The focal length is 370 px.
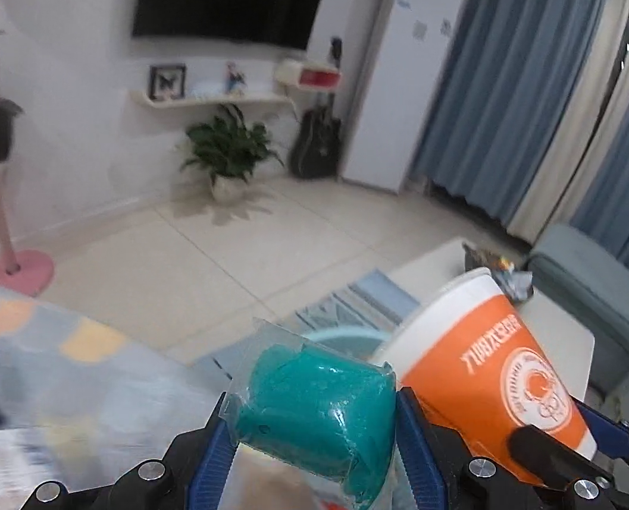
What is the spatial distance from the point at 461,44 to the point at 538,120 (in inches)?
30.65

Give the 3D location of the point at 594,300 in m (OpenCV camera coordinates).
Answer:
(1.219, 0.148, 1.252)

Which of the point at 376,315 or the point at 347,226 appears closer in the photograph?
the point at 376,315

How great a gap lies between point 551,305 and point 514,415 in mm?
1244

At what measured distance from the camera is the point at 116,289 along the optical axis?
126.1cm

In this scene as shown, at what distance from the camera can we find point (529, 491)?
0.059 metres

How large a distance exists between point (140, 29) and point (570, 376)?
1.987 meters

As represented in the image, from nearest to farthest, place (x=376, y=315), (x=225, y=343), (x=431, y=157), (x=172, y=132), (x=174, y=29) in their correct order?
(x=376, y=315)
(x=225, y=343)
(x=174, y=29)
(x=172, y=132)
(x=431, y=157)

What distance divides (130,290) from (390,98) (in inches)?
77.28

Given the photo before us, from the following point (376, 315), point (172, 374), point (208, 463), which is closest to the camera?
point (208, 463)

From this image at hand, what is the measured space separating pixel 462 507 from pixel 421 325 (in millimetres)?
104

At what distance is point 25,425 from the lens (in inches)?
6.15

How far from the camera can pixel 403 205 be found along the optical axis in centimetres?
258.9

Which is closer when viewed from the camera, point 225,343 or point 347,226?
point 225,343

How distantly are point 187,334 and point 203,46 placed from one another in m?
1.361

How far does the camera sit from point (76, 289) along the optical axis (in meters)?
1.200

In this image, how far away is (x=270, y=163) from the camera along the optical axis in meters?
2.339

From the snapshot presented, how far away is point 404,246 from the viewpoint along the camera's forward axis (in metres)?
2.060

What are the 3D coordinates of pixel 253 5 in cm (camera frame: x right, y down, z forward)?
(-30.2, -127.7, 152.2)

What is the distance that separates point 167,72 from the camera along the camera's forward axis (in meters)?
1.469

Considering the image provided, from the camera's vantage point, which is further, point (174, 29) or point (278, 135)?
point (278, 135)

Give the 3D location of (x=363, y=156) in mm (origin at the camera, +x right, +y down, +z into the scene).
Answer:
(338, -706, 2519)

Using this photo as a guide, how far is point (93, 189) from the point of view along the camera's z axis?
4.904 feet
